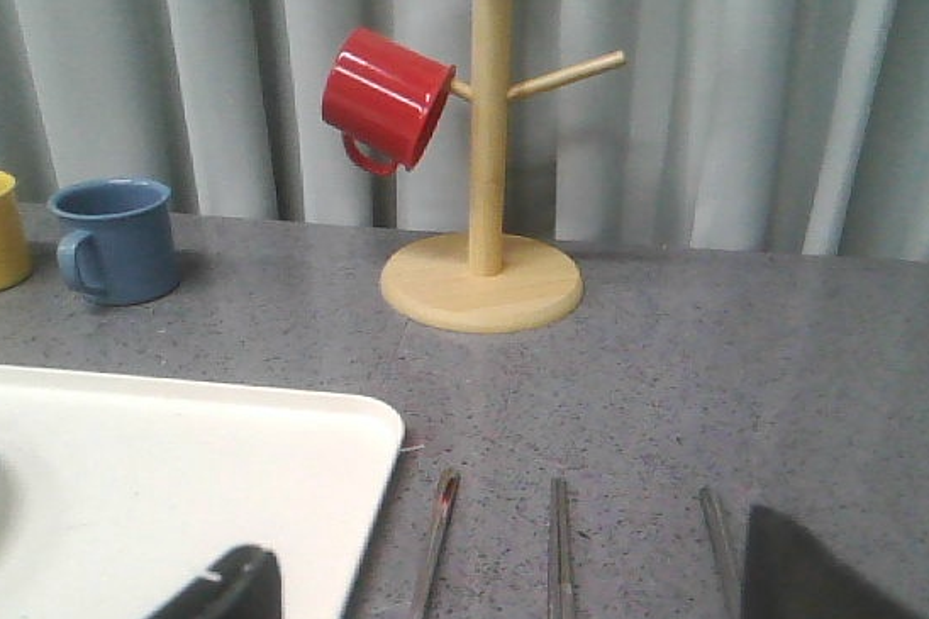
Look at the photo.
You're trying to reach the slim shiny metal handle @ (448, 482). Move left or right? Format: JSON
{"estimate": "left"}
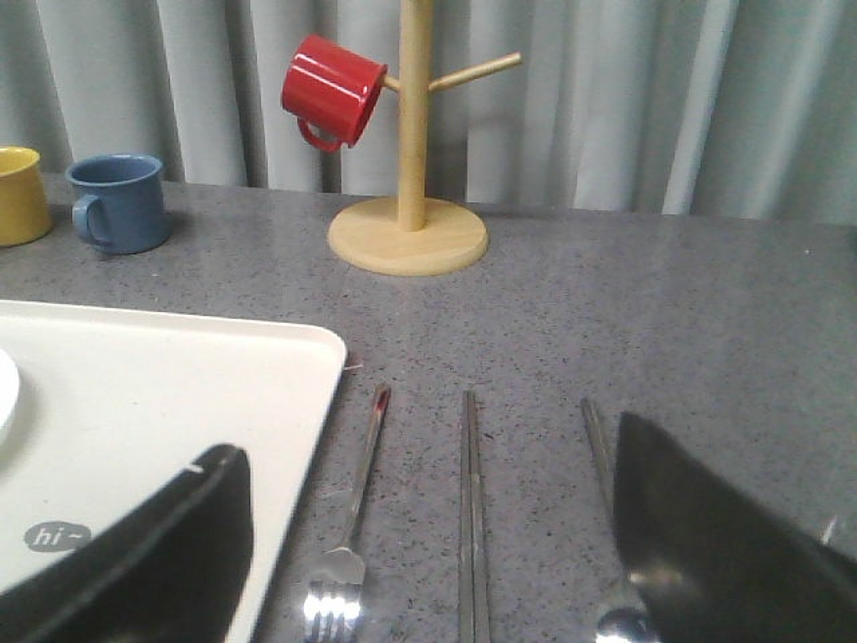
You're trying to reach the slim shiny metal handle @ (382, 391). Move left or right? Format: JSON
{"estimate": "left"}
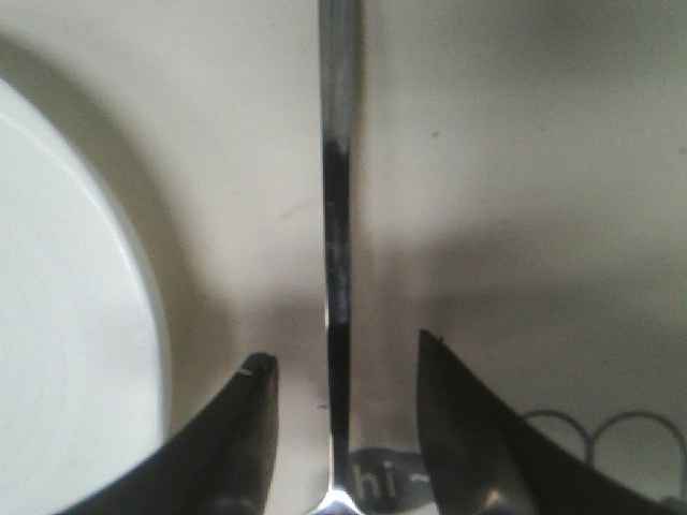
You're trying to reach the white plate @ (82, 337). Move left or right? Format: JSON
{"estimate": "left"}
